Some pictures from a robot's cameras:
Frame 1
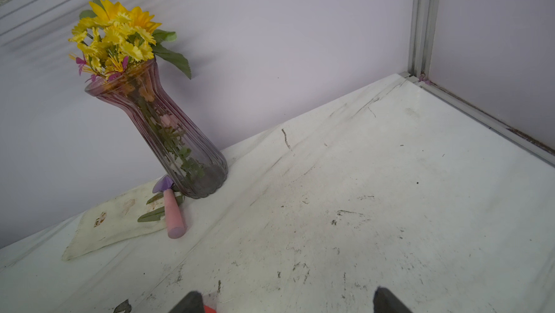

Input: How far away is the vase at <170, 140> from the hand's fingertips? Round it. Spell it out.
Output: Thirty-two centimetres
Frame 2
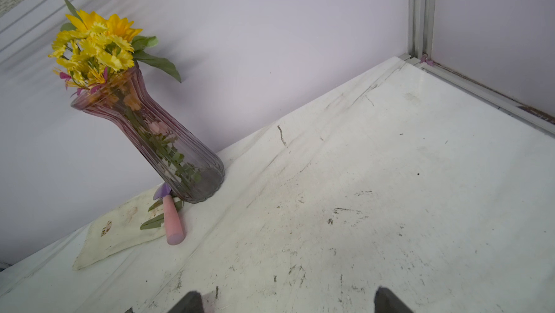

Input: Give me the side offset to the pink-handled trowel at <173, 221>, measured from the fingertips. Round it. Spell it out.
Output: Left: nineteen centimetres
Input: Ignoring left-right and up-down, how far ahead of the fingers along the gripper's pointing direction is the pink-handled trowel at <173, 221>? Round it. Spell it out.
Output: Twenty-four centimetres
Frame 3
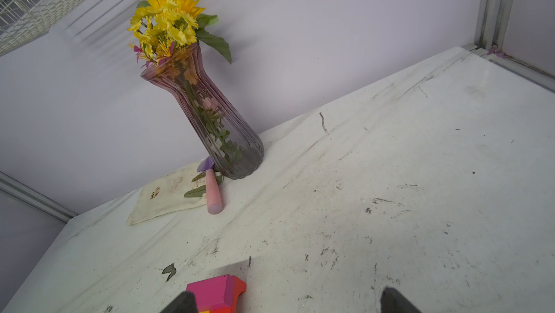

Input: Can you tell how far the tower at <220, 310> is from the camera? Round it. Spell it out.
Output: Twenty-four centimetres
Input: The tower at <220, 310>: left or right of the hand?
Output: Left
